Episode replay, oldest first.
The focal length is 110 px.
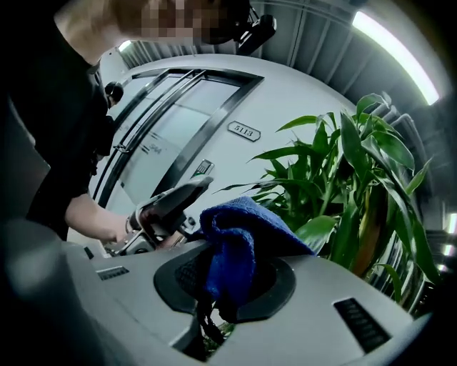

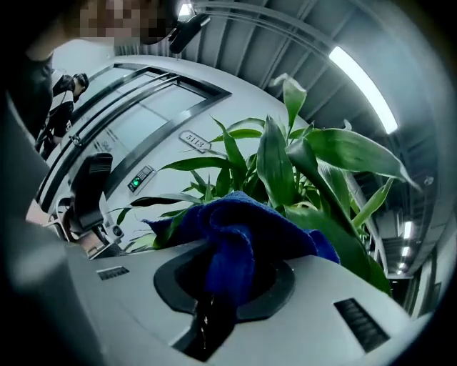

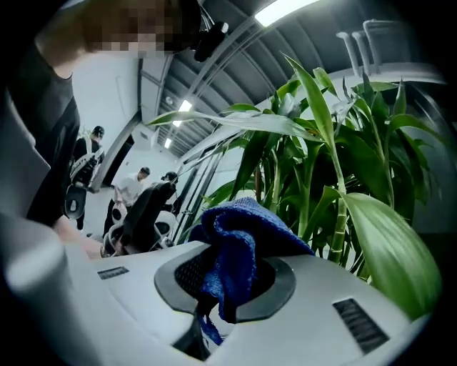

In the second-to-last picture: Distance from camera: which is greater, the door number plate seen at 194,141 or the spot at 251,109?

the spot at 251,109

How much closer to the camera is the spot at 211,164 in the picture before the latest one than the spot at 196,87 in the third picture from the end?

0.847 meters

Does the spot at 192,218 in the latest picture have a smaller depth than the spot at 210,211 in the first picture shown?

no

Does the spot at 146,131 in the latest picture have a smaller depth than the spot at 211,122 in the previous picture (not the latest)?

no

